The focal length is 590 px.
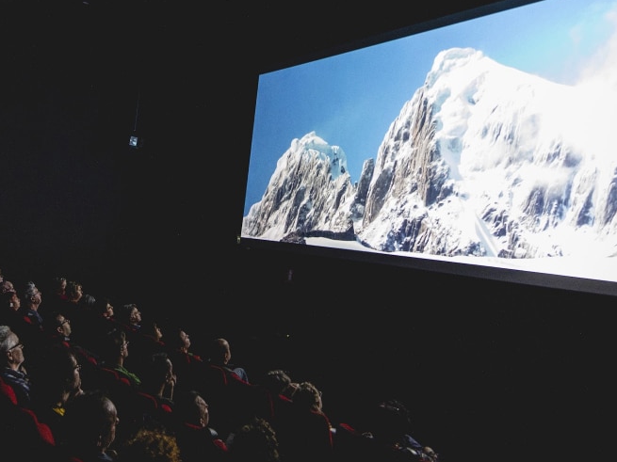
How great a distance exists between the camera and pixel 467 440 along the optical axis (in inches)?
183

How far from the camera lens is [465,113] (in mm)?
4608

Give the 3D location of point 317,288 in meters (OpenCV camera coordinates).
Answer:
(0.04, 0.57, 6.00)

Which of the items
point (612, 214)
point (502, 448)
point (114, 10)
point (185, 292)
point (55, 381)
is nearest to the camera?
point (55, 381)

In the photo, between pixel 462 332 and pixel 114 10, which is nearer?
pixel 462 332

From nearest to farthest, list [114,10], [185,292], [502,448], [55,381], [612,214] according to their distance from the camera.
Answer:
[55,381]
[612,214]
[502,448]
[114,10]
[185,292]

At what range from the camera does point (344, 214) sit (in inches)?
214

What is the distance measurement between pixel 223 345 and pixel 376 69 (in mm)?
2838

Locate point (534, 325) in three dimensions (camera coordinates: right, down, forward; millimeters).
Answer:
(1525, 663, 4504)

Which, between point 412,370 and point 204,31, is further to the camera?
point 204,31

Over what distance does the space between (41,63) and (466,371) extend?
6.48 meters

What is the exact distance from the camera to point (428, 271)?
187 inches

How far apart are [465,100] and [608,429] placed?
2.37 meters

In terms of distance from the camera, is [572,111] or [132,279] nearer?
[572,111]

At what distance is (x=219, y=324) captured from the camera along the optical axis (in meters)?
6.91

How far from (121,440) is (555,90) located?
3.45 m

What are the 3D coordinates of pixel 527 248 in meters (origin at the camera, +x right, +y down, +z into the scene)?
(1.37, 0.12, 4.19)

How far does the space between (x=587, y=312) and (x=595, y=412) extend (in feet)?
2.06

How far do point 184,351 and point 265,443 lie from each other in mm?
2168

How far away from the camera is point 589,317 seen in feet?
13.9

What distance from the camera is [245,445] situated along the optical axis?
2.01m

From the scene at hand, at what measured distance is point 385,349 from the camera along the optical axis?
5.36 meters

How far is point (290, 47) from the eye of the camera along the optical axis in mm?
6243
